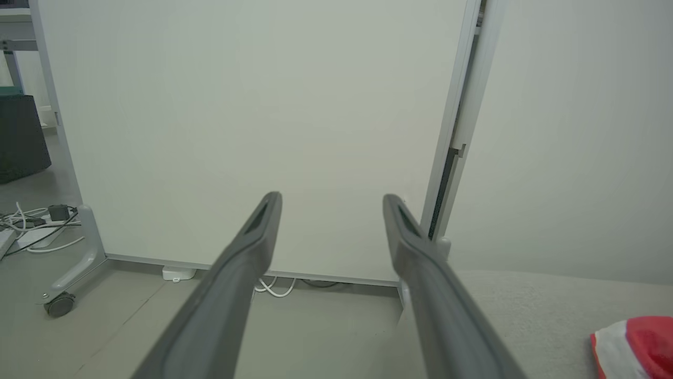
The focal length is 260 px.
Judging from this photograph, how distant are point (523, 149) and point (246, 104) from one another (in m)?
0.666

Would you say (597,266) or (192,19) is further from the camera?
(597,266)

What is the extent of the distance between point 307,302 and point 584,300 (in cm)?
63.8

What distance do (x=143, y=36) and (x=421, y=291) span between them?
2.478 feet

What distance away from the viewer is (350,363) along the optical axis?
0.609m

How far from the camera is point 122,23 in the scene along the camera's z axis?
0.545 m

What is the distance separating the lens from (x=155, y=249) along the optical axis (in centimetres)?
76.9

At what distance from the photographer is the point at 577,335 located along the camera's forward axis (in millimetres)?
280

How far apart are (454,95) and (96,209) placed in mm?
1014

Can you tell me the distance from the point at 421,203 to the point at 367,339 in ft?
1.264

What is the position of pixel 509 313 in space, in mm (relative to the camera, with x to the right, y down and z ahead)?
(225, 161, 320)

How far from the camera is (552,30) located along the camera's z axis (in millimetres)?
504

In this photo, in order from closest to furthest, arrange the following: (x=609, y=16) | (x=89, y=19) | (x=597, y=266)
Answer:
1. (x=609, y=16)
2. (x=89, y=19)
3. (x=597, y=266)

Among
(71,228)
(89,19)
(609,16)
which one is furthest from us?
(71,228)

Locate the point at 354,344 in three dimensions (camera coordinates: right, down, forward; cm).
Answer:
(5.3, 40.4, 65.6)

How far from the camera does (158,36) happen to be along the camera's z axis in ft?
1.809

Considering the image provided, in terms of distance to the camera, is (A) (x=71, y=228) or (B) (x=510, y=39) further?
(A) (x=71, y=228)

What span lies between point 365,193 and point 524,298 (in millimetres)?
396

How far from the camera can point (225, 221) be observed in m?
0.718

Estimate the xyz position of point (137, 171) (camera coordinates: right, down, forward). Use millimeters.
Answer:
(-526, -43, 676)

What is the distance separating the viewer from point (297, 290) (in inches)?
31.97

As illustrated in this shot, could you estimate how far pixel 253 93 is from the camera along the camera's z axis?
58.9 cm

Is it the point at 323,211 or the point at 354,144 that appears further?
the point at 323,211
